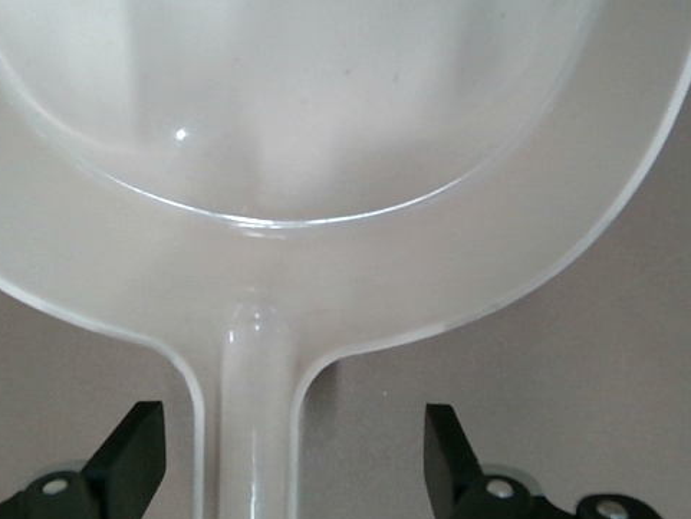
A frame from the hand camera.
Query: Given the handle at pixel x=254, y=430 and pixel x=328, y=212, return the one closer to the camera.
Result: The handle at pixel x=254, y=430
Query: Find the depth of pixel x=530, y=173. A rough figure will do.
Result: 17 centimeters
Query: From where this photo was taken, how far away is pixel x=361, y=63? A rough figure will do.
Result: 18 centimeters
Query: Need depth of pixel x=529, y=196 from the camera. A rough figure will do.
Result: 17 centimeters
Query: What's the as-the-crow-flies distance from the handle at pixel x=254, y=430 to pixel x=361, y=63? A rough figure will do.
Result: 12 centimeters
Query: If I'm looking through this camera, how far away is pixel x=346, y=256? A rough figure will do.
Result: 19 centimeters
